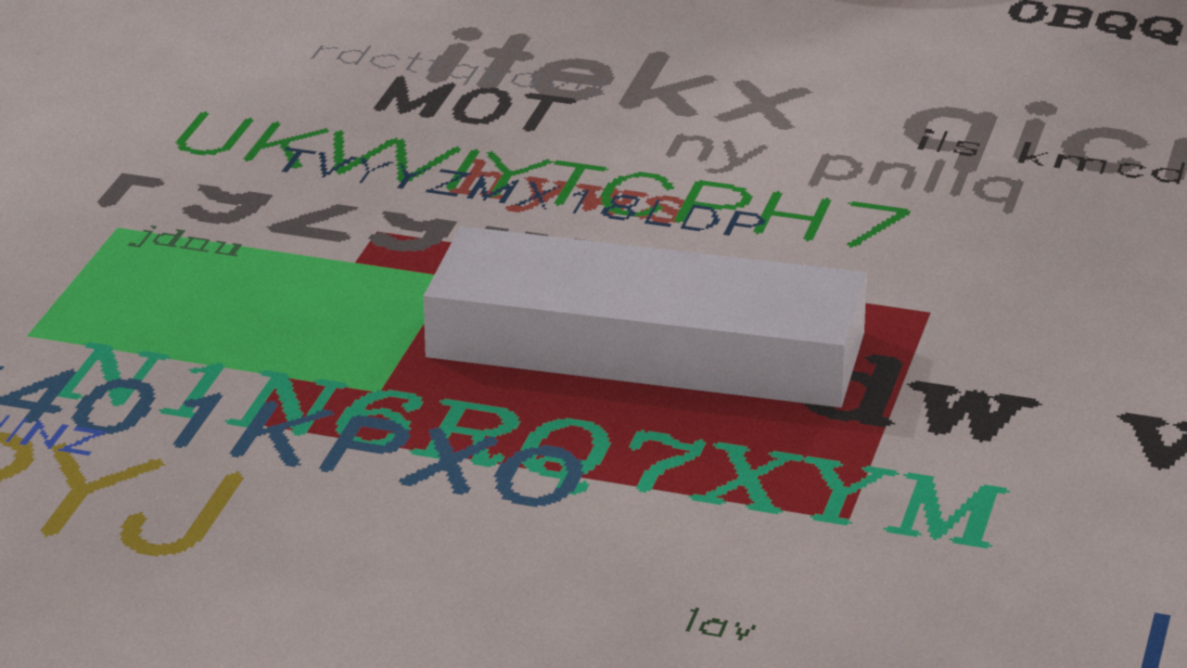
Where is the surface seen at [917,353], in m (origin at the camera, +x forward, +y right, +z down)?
(0.672, 0.067, 0.004)

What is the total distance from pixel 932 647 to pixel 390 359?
143mm

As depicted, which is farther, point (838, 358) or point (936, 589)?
point (838, 358)

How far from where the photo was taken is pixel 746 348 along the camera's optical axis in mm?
653

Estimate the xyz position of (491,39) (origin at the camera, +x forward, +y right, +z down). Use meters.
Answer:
(0.796, -0.025, -0.072)

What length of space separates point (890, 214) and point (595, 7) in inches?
4.87

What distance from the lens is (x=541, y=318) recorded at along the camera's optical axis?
0.660 meters

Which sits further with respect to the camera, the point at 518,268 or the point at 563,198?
the point at 563,198

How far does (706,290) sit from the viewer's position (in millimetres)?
665

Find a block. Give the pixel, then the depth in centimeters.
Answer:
(646,315), 65.7 centimeters

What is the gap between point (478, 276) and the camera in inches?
26.40

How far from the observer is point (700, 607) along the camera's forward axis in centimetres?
59.8

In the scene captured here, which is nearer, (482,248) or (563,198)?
(482,248)

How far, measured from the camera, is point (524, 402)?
0.657 meters

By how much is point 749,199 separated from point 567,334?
84 millimetres

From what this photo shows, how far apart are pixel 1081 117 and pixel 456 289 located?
176 millimetres

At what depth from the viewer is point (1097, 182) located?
2.407 ft

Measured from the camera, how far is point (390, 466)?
0.637 m
